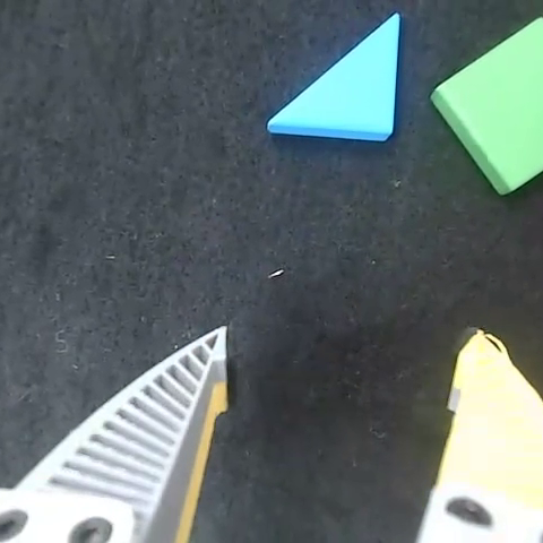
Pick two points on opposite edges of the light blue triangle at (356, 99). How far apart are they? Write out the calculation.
True size ≈ 2.5 cm
Endpoints: (329, 68), (389, 137)
Size in the image = sqrt((389 - 329)^2 + (137 - 68)^2) = 91 px
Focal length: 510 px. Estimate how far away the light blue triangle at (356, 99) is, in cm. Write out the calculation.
Distance = focal length * true size / size in the image = 510 * 2.5 / 91 = 14.0 cm
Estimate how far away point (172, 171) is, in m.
0.149
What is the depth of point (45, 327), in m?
0.149
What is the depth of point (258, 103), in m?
0.149
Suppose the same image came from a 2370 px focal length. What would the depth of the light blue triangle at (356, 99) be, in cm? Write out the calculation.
Distance = focal length * true size / size in the image = 2370 * 2.5 / 91 = 65.1 cm
